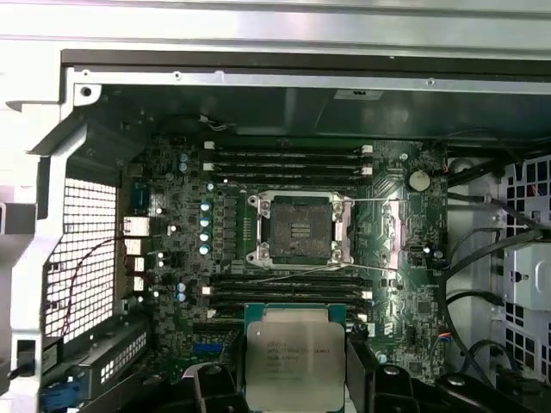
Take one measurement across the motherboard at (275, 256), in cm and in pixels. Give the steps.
Real span ≈ 29.2 cm
Edge pixels: (143, 256), (444, 258)
Span in the image = √((444 - 143)² + (258 - 256)²) = 301 px
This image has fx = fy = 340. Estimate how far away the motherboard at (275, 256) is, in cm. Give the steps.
Distance from the camera = focal length · real span / span in the image = 340 · 29.2 / 301 = 33.0 cm
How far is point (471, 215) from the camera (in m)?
0.347
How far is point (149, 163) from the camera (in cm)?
33.5
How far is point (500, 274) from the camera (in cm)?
34.4
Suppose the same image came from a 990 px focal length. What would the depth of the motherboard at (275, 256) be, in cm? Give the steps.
Distance from the camera = focal length · real span / span in the image = 990 · 29.2 / 301 = 96.0 cm
